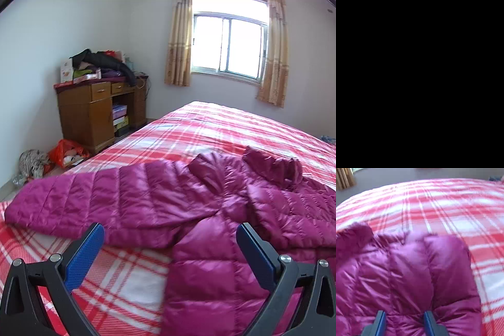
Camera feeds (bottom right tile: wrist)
The estimated depth of the jacket at (341, 289) from the camera is 150 mm.
The image puts point (374, 187) at a depth of 1777 mm.
From the look of it, point (489, 224) is 288 mm from the camera.
Going straight from the jacket at (341, 289) to point (499, 265) covers 234 mm.
Straight-line distance, point (346, 278) to point (409, 181): 1930 mm.
